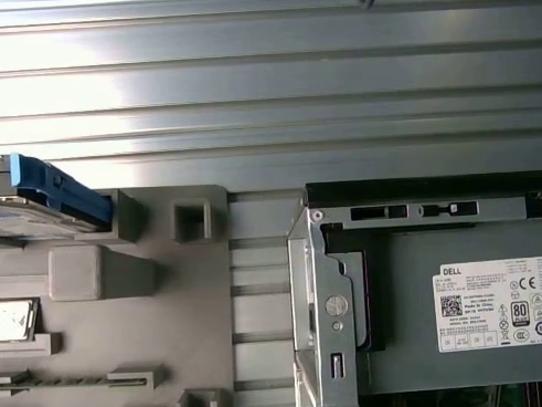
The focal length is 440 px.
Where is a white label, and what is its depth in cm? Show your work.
Position in the image: (528, 301)
Endpoints: (508, 260), (515, 344)
Apparent span = √((515 − 508)² + (344 − 260)²) = 84 px
True span ≈ 4.1 cm
Depth = focal length × true span ÷ apparent span = 440 × 4.1 ÷ 84 = 21.5 cm
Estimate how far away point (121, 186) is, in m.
0.372
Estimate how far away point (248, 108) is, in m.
0.377
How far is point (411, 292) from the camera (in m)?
0.212
